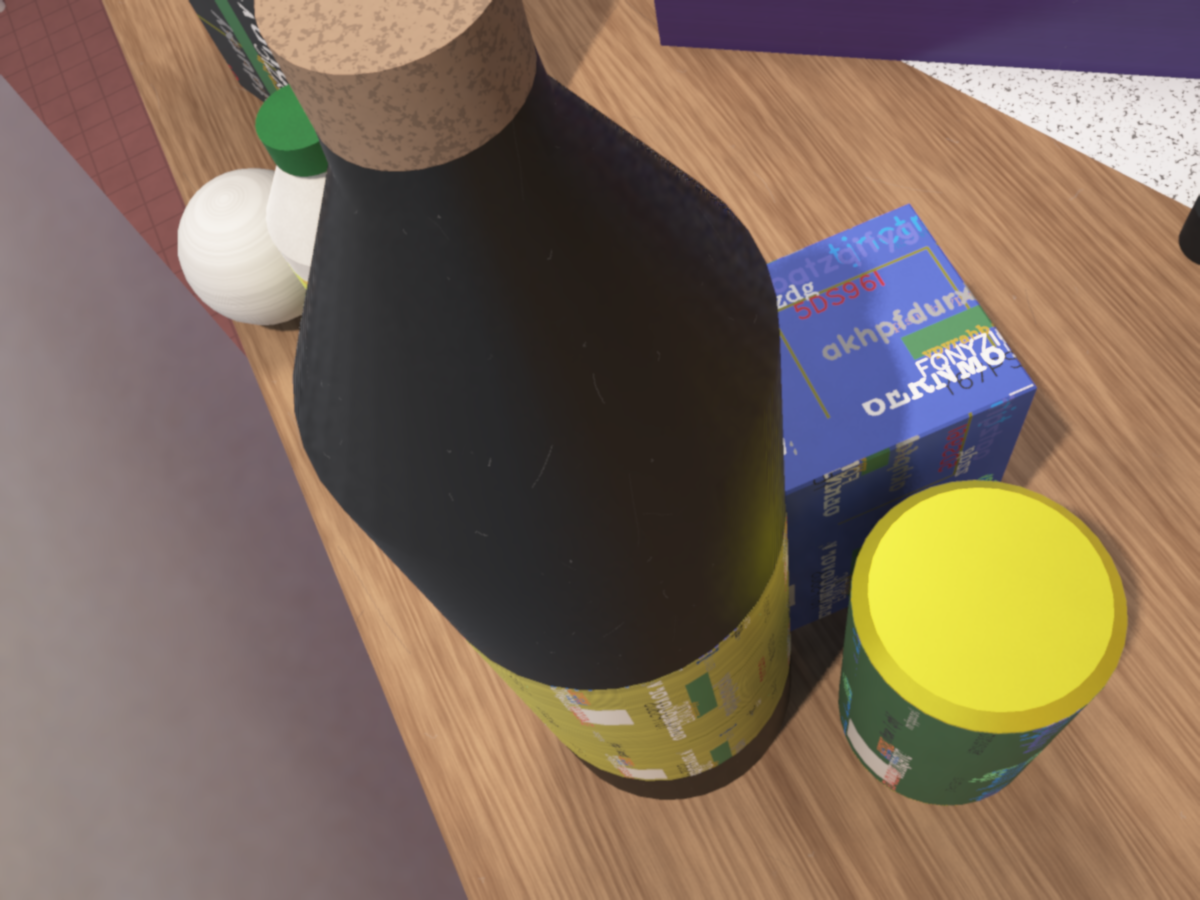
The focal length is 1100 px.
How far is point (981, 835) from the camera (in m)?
0.361
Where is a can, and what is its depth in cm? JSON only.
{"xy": [974, 638], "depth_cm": 26.9}
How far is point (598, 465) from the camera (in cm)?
16.6
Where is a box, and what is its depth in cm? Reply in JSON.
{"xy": [881, 393], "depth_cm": 29.9}
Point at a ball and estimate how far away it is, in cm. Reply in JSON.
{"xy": [237, 251], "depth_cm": 44.7}
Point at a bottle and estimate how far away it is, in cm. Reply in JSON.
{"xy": [545, 385], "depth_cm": 15.7}
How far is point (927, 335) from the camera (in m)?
0.305
